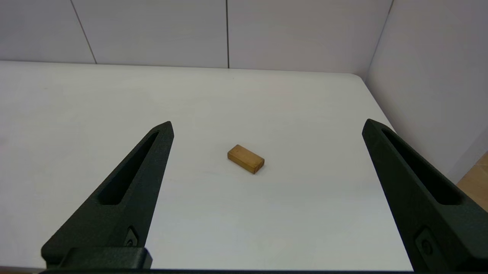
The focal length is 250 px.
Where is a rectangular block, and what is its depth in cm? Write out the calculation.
Pixel: (241, 156)
Opposite edges: (230, 150), (261, 167)
Size in the image = √((261 − 230)² + (167 − 150)²) = 35 px
True size ≈ 6.4 cm
Depth = focal length × true size / size in the image = 250 × 6.4 / 35 = 45.7 cm
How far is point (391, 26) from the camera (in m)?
0.582
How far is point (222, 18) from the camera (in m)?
0.617
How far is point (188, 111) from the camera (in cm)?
55.8
